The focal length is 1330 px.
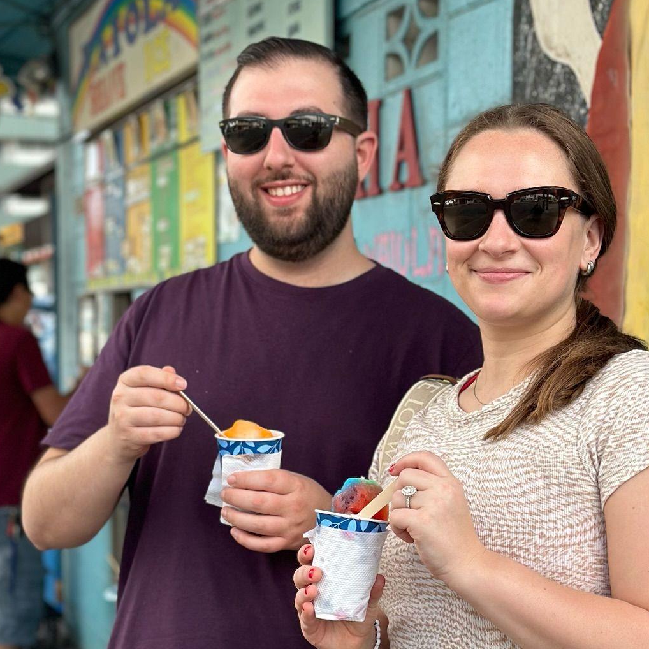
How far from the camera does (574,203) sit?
1579 mm

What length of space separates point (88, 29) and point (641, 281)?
600 cm

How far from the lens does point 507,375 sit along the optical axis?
64.0 inches

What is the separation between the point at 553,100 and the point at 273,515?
1.59 metres

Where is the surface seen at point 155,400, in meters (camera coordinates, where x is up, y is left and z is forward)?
(-0.10, 0.23, 1.81)

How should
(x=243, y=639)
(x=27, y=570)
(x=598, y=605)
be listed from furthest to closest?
(x=27, y=570) > (x=243, y=639) > (x=598, y=605)

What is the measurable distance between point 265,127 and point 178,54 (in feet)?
14.1

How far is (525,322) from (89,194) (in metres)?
6.99

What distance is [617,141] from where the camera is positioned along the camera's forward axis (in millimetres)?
2795

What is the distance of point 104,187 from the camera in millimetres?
7930

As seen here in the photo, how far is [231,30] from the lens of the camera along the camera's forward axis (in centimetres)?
536

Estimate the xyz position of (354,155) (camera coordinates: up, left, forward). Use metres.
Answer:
(0.26, -0.05, 2.08)

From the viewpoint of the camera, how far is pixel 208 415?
2.06m

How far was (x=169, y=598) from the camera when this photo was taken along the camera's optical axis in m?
2.02

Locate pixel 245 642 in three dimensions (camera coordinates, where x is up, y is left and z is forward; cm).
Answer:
(-48, 12, 197)

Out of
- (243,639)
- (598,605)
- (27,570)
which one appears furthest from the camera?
(27,570)

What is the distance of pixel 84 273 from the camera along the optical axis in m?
8.52

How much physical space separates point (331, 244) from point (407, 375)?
0.24 meters

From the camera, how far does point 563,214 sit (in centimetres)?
157

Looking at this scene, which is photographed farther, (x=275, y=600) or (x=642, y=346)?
(x=275, y=600)

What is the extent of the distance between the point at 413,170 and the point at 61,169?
5.70 metres

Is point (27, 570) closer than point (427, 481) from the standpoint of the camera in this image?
No

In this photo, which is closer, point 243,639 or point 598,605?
point 598,605
